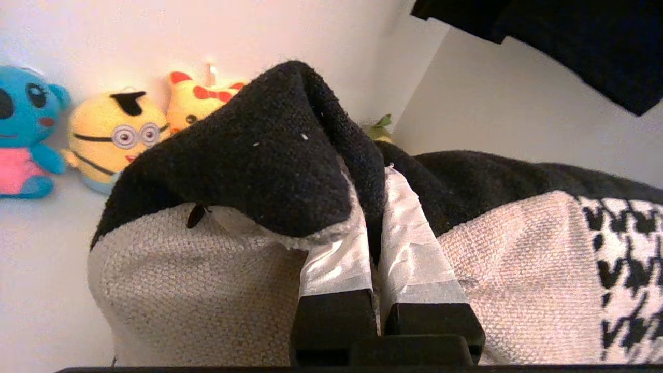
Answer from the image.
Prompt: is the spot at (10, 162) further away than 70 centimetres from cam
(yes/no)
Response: No.

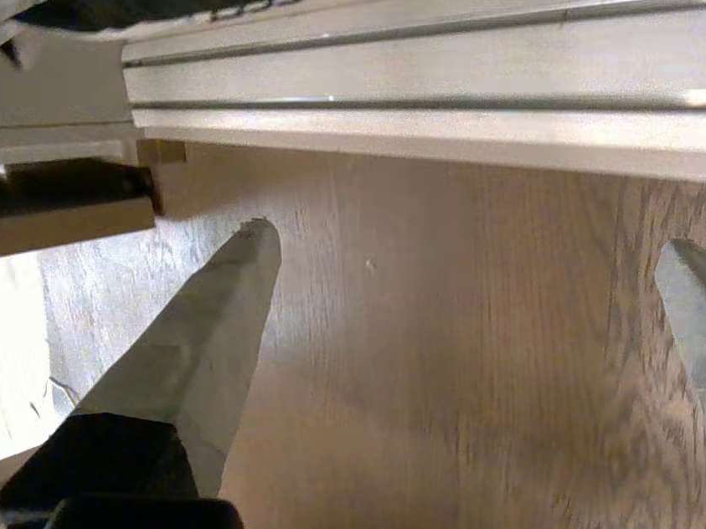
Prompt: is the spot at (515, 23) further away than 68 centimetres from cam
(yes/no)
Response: No.

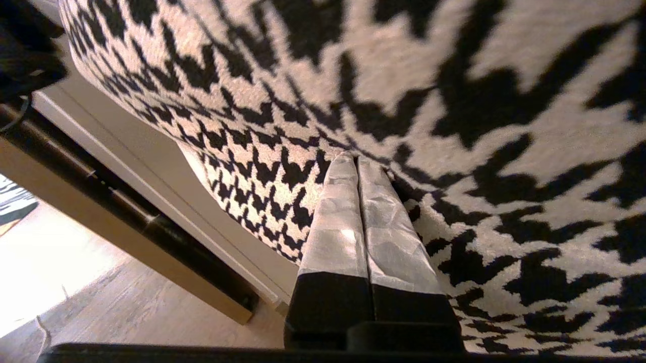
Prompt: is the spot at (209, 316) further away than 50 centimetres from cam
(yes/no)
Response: Yes.

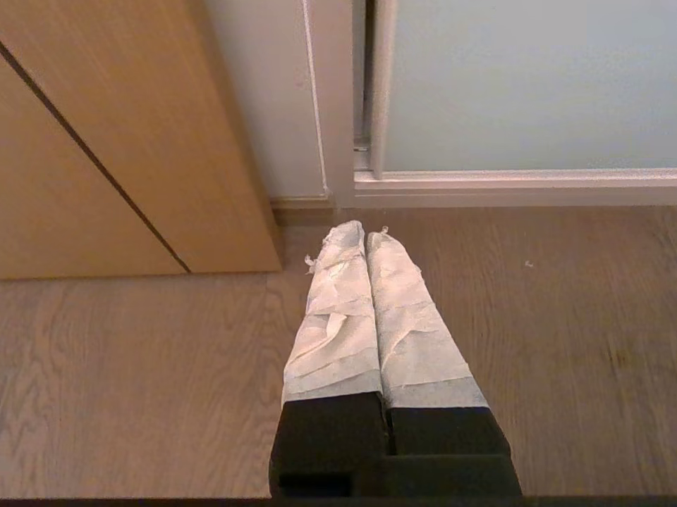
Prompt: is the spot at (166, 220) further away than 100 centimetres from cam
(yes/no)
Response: No.

